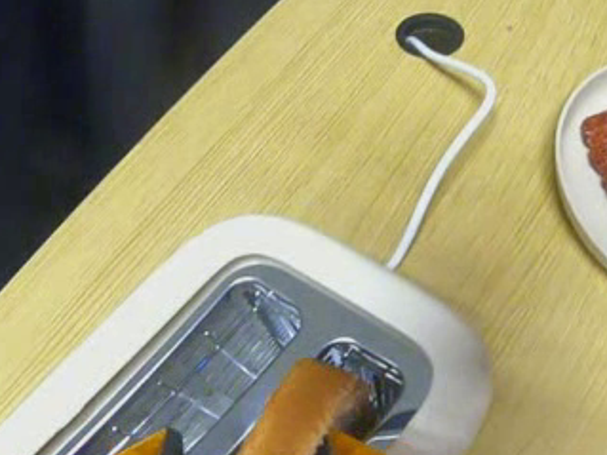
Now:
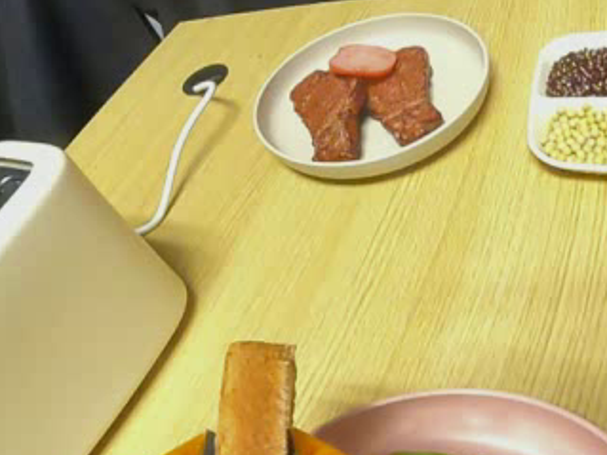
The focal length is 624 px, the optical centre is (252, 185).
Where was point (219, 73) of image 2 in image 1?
[446, 31]
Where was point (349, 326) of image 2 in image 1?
out of view
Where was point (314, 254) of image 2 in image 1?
out of view
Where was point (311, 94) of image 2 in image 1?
out of view
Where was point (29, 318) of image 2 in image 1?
out of view
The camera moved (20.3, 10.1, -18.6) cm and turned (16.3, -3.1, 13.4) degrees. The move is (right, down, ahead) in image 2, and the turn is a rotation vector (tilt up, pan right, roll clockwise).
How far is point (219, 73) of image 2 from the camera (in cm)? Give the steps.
Same point in image 1: (446, 31)
Lens distortion: too large to triangulate
Depth ≈ 67.3 cm
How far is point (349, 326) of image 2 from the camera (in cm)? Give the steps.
Same point in image 1: out of view, so can't triangulate
Depth ≈ 36.3 cm
